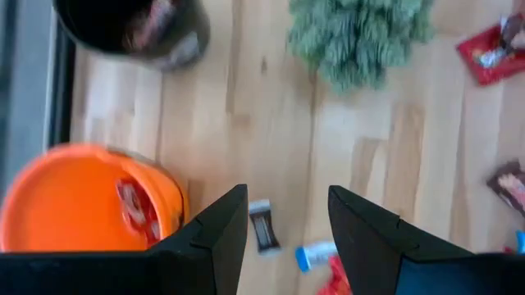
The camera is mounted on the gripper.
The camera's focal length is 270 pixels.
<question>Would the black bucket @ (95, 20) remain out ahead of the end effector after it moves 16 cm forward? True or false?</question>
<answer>True.</answer>
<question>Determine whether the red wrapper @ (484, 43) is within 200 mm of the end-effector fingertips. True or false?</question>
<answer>False.</answer>
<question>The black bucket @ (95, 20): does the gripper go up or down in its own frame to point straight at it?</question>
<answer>Up.</answer>
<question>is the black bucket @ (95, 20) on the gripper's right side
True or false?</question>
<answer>False.</answer>
